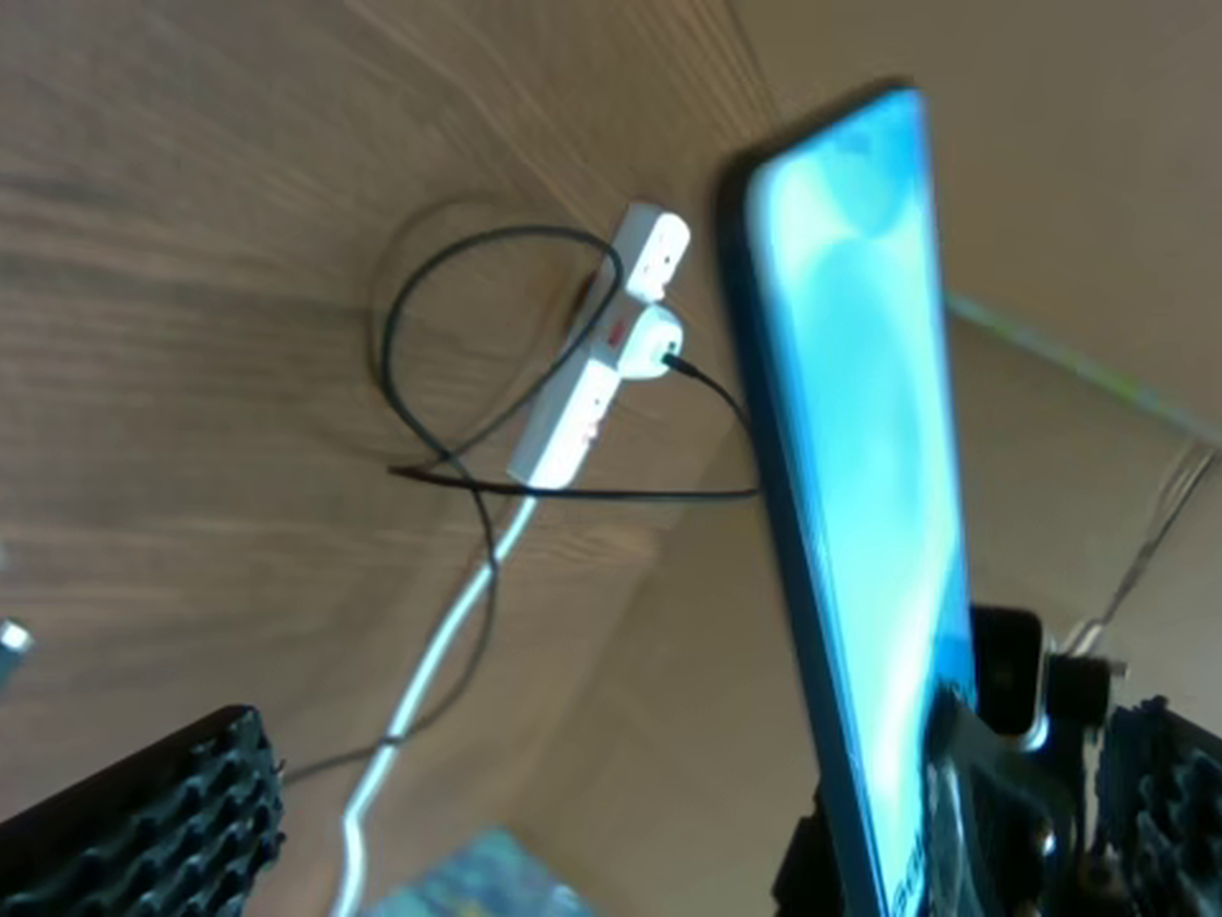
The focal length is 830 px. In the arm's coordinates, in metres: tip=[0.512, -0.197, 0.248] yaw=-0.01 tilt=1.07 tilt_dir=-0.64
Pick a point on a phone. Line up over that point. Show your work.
Phone: pixel (826, 202)
Spot straight below the gripper: left of the picture
Error right in the picture ≈ 0.070 m
Error up in the picture ≈ 0.021 m
Picture right, in the arm's axes = (cos(yaw), sin(yaw)) = (cos(-0.01), sin(-0.01)) = (1.000, -0.010)
Picture up, in the arm's axes = (-sin(yaw), cos(yaw)) = (0.010, 1.000)
Move = error right · picture right + error up · picture up = 0.070 · (1.000, -0.010) + 0.021 · (0.010, 1.000) = (0.070, 0.020) m
Goal = tip + move = (0.512, -0.197) + (0.070, 0.020) = (0.582, -0.177) m
Distance to move = √(0.070² + 0.020²) = 0.073 m
Lined up to begin with (within 0.02 m)? 0.073 ≥ 0.02, so no
